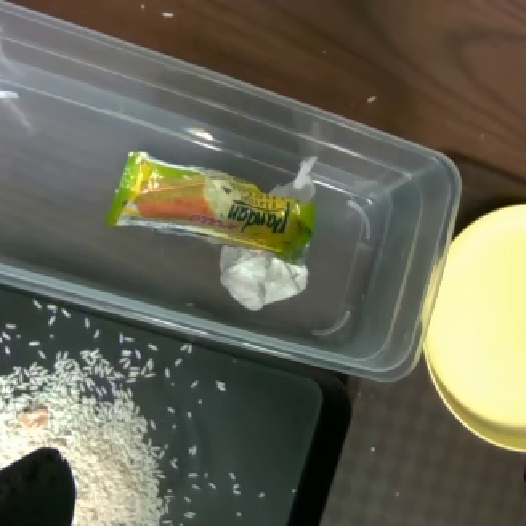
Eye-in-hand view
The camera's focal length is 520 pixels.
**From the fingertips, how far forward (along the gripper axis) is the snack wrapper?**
About 25.8 centimeters.

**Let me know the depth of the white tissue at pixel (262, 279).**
About 34.8 centimeters.

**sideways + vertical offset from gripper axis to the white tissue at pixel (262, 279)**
2.2 centimeters to the left; 7.5 centimeters down.

